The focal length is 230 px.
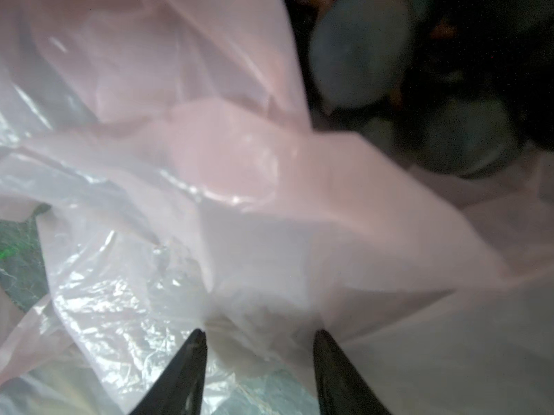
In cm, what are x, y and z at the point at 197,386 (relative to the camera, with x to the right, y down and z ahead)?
(-2.8, 5.9, 7.9)

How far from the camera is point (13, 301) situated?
0.135m

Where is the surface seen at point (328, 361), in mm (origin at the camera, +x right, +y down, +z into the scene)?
(16, 47, 76)

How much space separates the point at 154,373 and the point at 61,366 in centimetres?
7.3

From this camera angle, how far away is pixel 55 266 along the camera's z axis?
10.4 cm

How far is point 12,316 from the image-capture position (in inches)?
5.32

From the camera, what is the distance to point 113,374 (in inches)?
4.45

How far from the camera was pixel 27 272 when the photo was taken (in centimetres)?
12.7

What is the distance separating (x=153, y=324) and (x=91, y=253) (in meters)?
0.043

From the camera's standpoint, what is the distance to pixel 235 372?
0.111m

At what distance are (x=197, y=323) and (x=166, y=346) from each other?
1.9cm

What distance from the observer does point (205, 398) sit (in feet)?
0.370

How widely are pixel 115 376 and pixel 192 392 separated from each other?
0.072 meters

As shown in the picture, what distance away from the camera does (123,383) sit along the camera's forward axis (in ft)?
0.372

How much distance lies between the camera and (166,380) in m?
0.064

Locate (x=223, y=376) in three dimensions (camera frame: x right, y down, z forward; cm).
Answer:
(-2.6, 7.7, 11.1)
